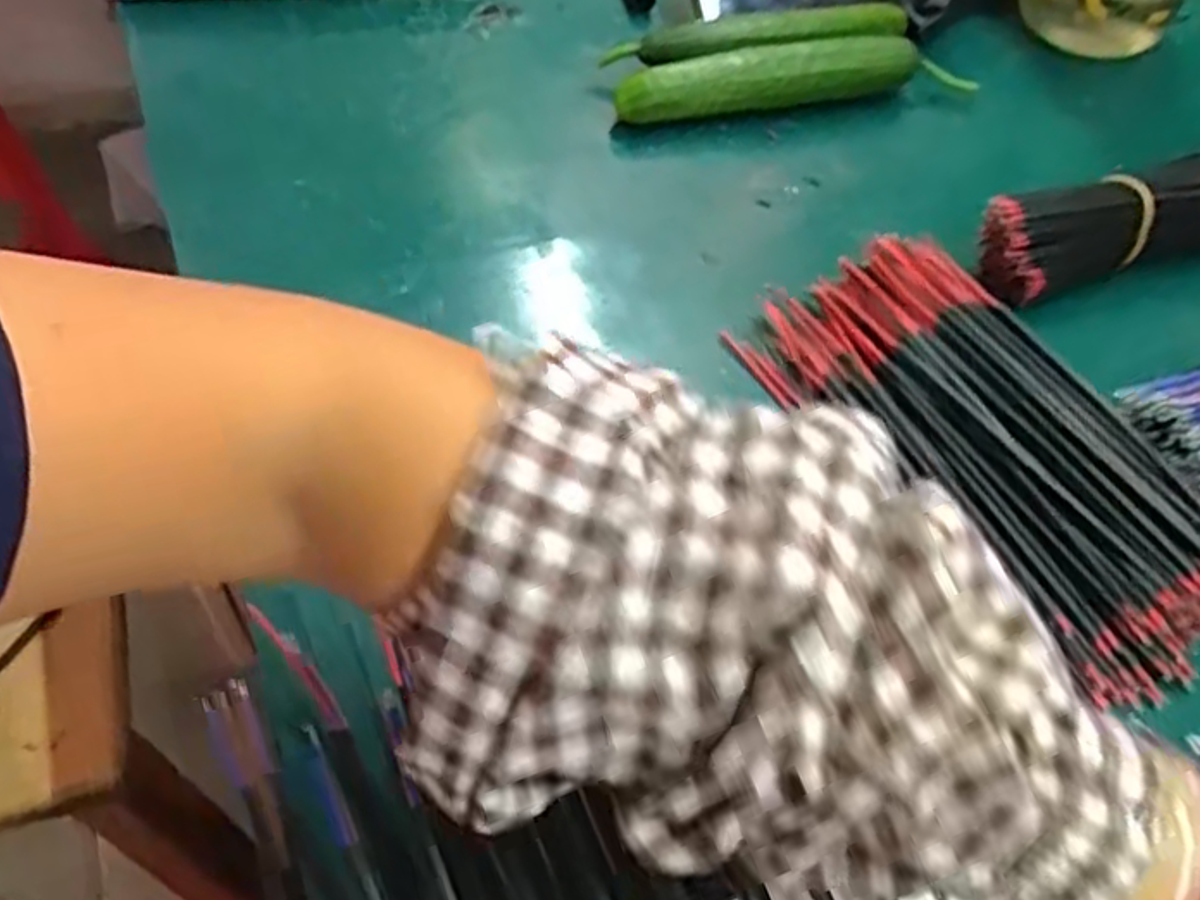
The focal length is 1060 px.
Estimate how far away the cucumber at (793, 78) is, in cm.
57.5
